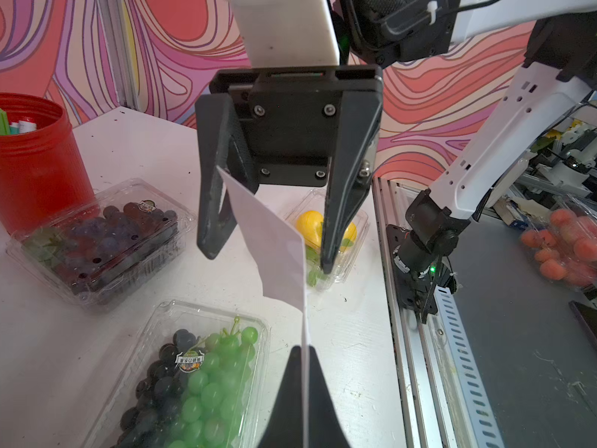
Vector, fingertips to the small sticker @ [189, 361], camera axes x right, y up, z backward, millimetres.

-108, -77, -146

